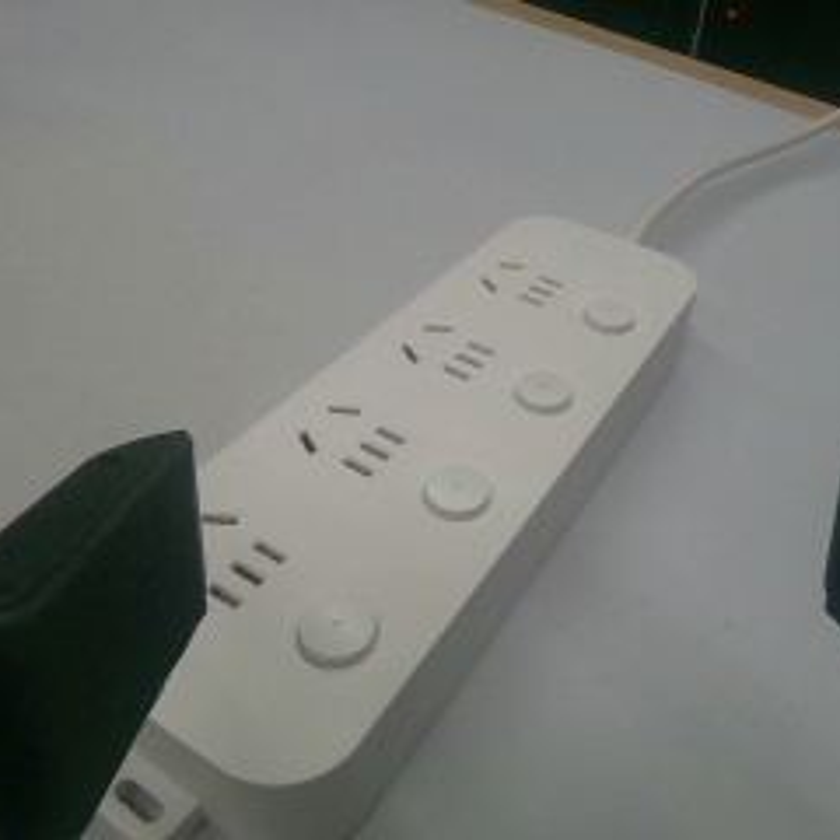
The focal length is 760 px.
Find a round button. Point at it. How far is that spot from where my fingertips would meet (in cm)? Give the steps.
Where the fingertips would meet: pixel (489, 464), depth ≈ 11.2 cm
Round button: pixel (337, 631), depth ≈ 13.9 cm
Forward = object depth - fingertip depth = 13.9 - 11.2 = 2.7 cm
Right of the fingertips ≈ -2.6 cm
Down from the fingertips ≈ 3.2 cm
Distance = √(forward² + right² + down²) = √(2.7² + (-2.6)² + 3.2²) = 4.9 cm
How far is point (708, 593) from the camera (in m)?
0.190
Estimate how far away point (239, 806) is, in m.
0.124
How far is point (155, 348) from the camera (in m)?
0.246
